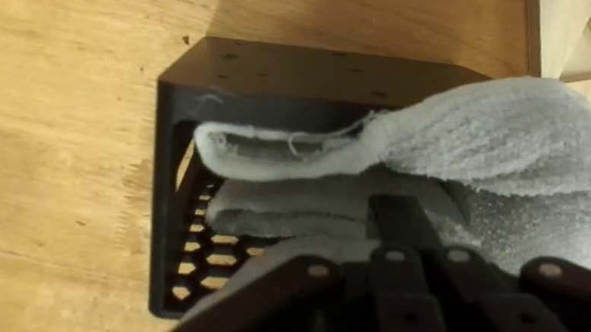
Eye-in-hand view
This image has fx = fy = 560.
Q1. I'd like to know which is nearer the camera: pixel x=100, y=187 or pixel x=365, y=240.
A) pixel x=100, y=187
B) pixel x=365, y=240
A1. B)

Q2. What depth does the camera see pixel x=589, y=203 at?
A) 70.7 cm
B) 8.0 cm
C) 16.5 cm
D) 34.2 cm
A2. C)

Q3. What is the true 3D distance from pixel x=111, y=33 to pixel x=577, y=270?
A) 89.5 cm
B) 37.0 cm
C) 23.8 cm
D) 57.6 cm
A3. C)

Q4. Give an estimate of the distance between pixel x=365, y=240 and pixel x=37, y=305.
A) 24.0 cm
B) 15.7 cm
C) 36.6 cm
A4. A)

Q5. I'd like to know how much farther pixel x=37, y=305 is than pixel x=429, y=330 from where the camera is.
A) 96.1 cm
B) 47.1 cm
C) 23.1 cm
A5. C)

